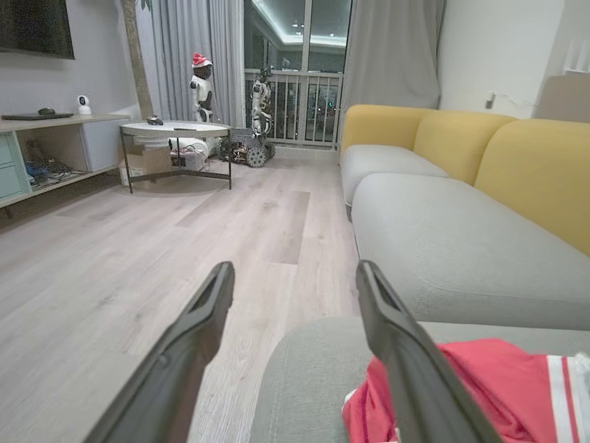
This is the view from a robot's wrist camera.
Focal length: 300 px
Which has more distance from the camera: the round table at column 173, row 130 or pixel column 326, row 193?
Pixel column 326, row 193.
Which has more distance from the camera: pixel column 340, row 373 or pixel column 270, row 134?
Pixel column 270, row 134.
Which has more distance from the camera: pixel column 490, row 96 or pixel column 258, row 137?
Pixel column 258, row 137.
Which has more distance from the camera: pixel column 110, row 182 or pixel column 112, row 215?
Pixel column 110, row 182.
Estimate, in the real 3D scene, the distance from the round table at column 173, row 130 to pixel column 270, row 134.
187 centimeters.
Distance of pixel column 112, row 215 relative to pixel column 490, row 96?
265 centimeters.
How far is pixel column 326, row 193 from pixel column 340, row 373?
212 centimeters.
